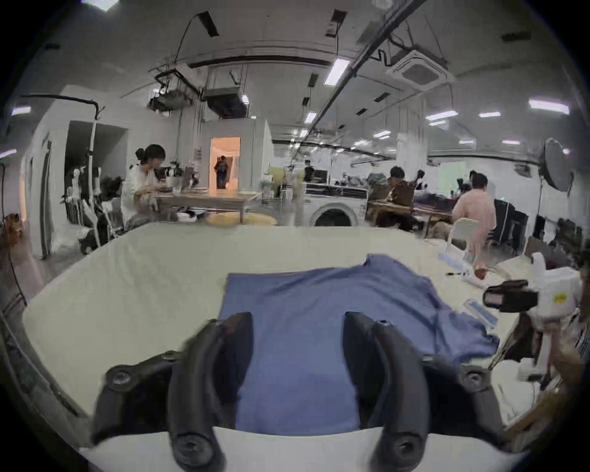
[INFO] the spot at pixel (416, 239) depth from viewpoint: 103.8 cm
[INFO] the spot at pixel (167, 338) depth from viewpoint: 24.4 cm
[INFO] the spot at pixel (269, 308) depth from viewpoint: 37.9 cm
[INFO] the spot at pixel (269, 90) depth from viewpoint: 596.6 cm
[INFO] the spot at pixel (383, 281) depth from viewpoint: 49.9 cm
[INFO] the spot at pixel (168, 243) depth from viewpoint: 66.3 cm
